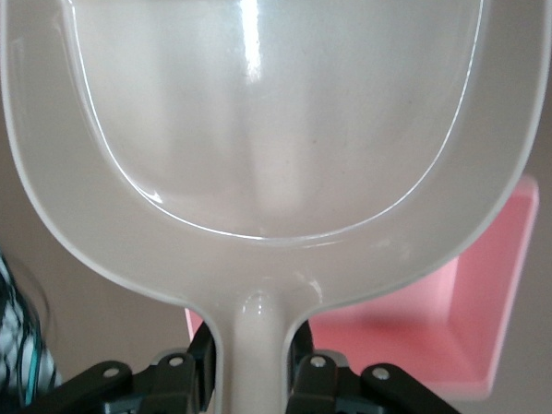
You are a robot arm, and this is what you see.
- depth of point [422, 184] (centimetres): 16.9
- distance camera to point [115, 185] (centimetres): 17.1
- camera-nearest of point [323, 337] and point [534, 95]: point [534, 95]
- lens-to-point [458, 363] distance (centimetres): 42.0
